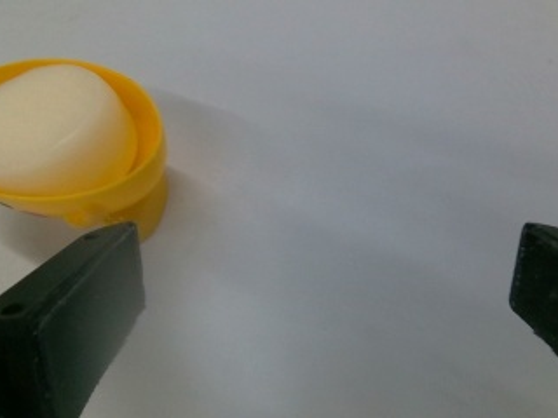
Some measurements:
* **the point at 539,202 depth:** 7 in
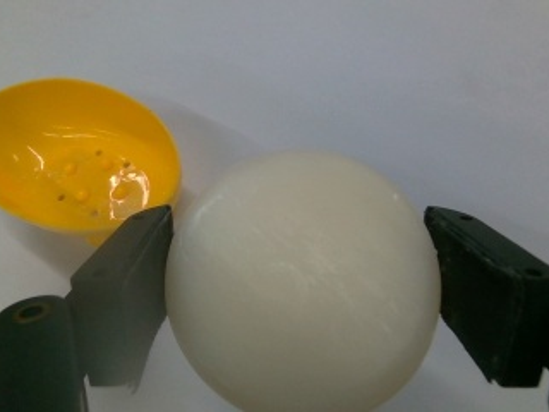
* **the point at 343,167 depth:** 3 in
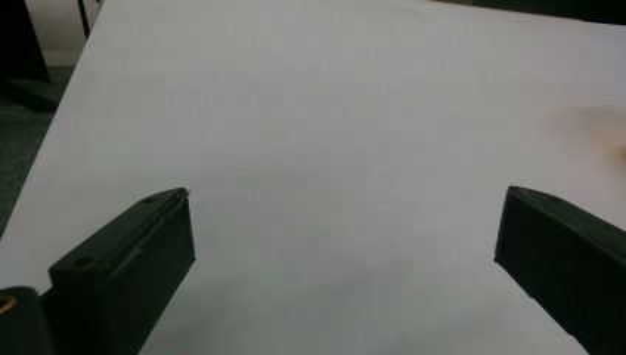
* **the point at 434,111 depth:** 9 in
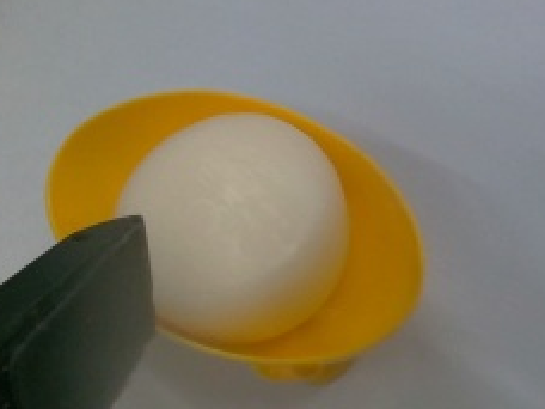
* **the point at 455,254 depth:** 7 in
